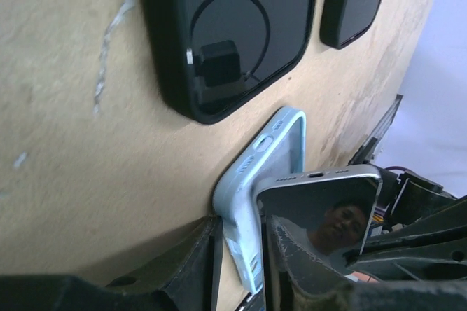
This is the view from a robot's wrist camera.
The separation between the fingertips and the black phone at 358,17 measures 14.2 cm.
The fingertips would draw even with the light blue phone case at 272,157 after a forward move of 3.3 cm.
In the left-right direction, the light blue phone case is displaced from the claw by 1.5 cm right.
